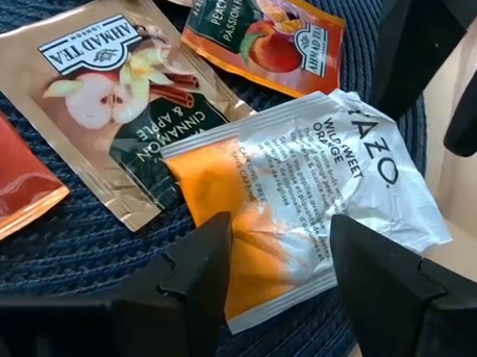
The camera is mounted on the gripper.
In the photo, the orange peach sachet located at 265,34 appears, relative to the brown-green apple cinnamon sachet located at 119,97, more to the right.
Vertical direction in the photo, the orange peach sachet located at 265,34 to the brown-green apple cinnamon sachet located at 119,97: down.
